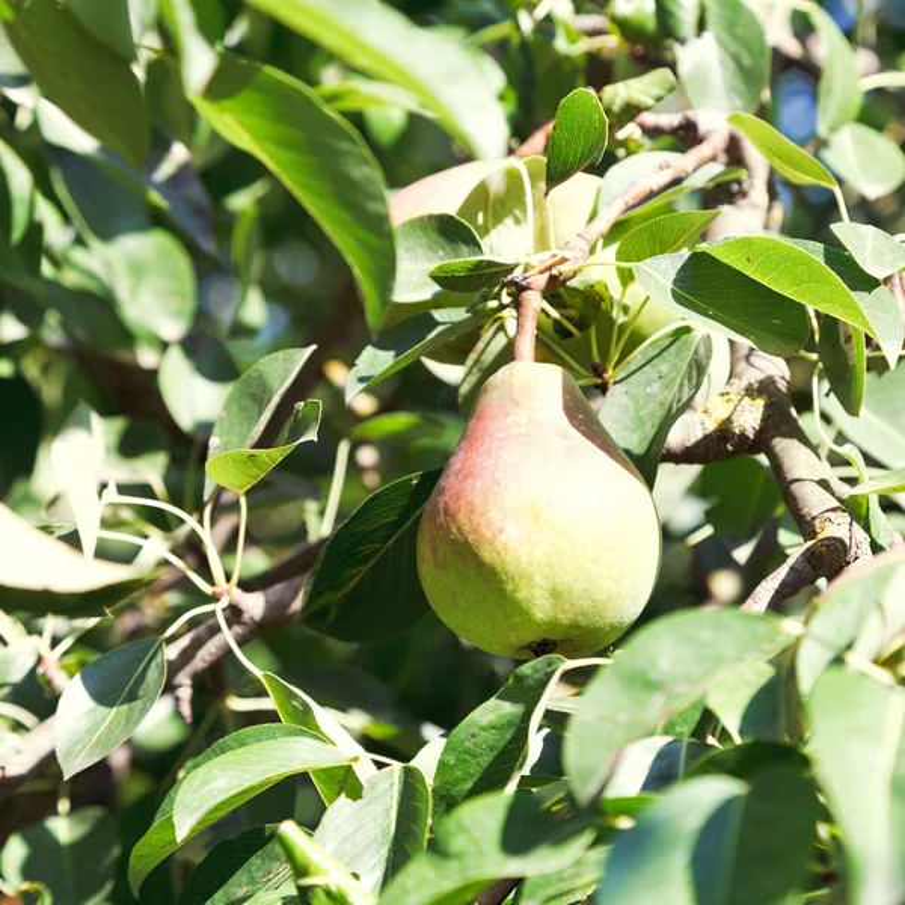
I need the width of the pear at <537, 524>. Report lengths in cm. Just the number.
6.8
How far does the pear stem extend at its longest, in cm? Just the number.
2.3
Could you tell me the width of the pear stem, in cm? Just the number.
0.5
How far away from the viewer does the leaf at <309, 166> sit, in cm? Just the number.
45.1
